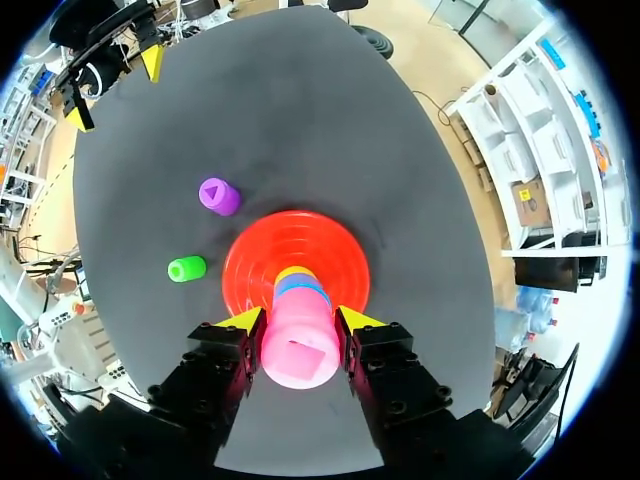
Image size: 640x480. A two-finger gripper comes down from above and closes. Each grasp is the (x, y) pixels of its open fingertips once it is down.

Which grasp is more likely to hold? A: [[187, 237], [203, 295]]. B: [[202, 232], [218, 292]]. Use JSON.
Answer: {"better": "A", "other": "misses"}

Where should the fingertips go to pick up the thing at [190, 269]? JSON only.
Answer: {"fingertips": [[186, 248], [195, 287]]}

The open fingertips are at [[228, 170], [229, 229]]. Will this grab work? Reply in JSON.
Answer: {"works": true}

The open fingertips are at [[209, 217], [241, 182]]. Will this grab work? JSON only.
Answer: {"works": true}

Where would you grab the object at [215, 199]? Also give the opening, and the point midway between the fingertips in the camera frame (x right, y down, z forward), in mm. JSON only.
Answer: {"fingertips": [[211, 219], [235, 178]], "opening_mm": 53, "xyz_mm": [-95, -39, 222]}

